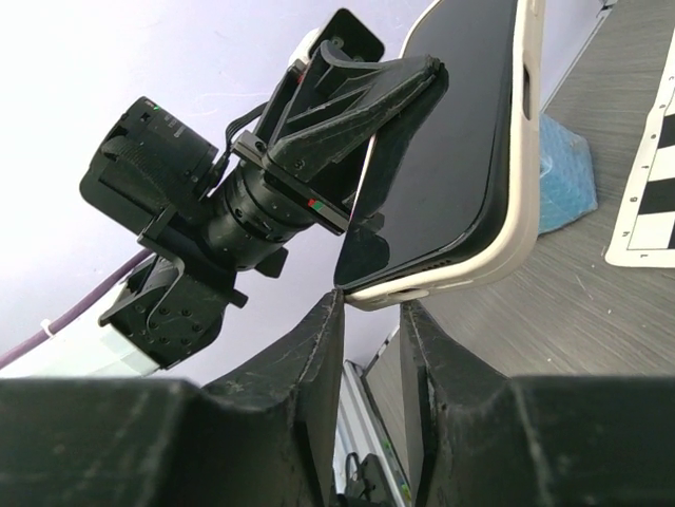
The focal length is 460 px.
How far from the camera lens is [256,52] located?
61.2 cm

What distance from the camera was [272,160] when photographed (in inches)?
8.20

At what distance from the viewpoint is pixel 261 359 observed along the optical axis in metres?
0.093

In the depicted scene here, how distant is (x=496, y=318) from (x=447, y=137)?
0.425 m

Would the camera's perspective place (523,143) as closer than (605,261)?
Yes

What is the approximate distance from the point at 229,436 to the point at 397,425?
588 millimetres

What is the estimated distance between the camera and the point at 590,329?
39.8cm

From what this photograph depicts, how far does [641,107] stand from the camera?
1.515 ft

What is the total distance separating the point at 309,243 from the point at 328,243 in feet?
0.097

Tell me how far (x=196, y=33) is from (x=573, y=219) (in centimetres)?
50.9

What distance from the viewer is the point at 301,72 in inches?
10.35

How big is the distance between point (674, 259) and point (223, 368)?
0.639 metres

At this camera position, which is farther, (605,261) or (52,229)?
(52,229)

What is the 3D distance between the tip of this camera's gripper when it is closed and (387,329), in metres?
0.646

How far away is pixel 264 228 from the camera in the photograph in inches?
10.95

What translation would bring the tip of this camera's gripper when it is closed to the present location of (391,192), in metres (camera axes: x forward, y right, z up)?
(0.001, 0.007, 0.037)

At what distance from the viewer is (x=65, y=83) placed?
1.921 ft

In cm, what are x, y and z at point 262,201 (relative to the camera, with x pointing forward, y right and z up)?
(26.3, -4.2, 3.0)

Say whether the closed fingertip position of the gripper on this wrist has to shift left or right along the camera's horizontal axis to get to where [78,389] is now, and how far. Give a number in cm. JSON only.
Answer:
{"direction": "left", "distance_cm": 3.1}

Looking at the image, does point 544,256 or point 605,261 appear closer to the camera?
point 605,261

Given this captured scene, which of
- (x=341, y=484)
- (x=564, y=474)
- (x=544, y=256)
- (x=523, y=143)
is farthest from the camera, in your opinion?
(x=341, y=484)

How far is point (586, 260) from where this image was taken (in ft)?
1.431

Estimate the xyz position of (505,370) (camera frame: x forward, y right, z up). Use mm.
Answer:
(467, 178, -123)

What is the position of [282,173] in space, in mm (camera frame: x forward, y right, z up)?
(213, -25, 37)

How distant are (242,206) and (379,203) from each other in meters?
0.139

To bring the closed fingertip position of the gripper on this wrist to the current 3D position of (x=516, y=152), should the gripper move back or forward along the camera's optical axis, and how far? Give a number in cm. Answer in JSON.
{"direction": "back", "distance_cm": 4.2}

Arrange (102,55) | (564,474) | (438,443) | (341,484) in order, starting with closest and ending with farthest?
(564,474) < (438,443) < (102,55) < (341,484)
